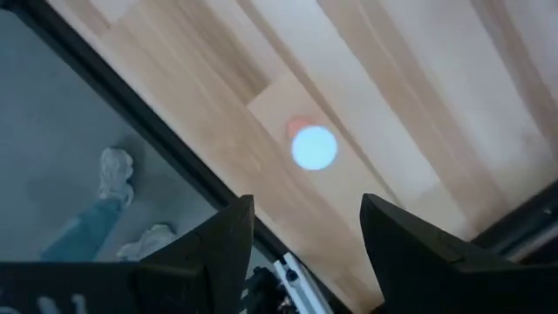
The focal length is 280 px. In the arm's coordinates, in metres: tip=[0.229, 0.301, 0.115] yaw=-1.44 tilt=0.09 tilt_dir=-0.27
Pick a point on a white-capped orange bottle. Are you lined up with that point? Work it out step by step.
White-capped orange bottle: pixel (315, 146)
Spot straight below the gripper: (295, 164)
Gap right in the image ≈ 0.011 m
Gap up in the image ≈ 0.011 m
Image right, in the arm's axes = (cos(yaw), sin(yaw)) = (cos(-1.44), sin(-1.44)) = (0.130, -0.991)
Image up, in the arm's axes = (-sin(yaw), cos(yaw)) = (0.991, 0.130)
Move = gap right * image right + gap up * image up = 0.011 * (0.130, -0.991) + 0.011 * (0.991, 0.130) = (0.012, -0.009) m
Target = tip + move = (0.229, 0.301) + (0.012, -0.009) = (0.241, 0.292) m
Distance to move = sqrt(0.012^2 + (-0.009)^2) = 0.015 m
Lined up (within 0.02 m)? 0.015 < 0.02, so yes
